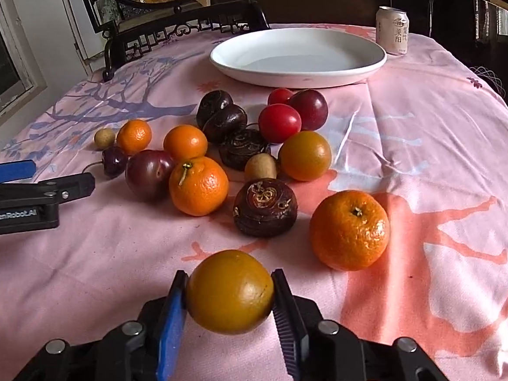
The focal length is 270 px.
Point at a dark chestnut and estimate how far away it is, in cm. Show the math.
Pixel: (265, 209)
Endpoints: (233, 207), (297, 207)
Apparent size = 297 - 233 = 64 px
Physical size ≈ 3.9 cm
Depth = focal length × physical size / apparent size = 270 × 3.9 / 64 = 16.5 cm
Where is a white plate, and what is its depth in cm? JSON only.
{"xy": [291, 57], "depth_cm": 36.8}
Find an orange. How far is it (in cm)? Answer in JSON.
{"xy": [349, 225], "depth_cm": 12.3}
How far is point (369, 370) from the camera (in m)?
0.062
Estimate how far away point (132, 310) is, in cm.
14.5
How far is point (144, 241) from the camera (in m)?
0.180
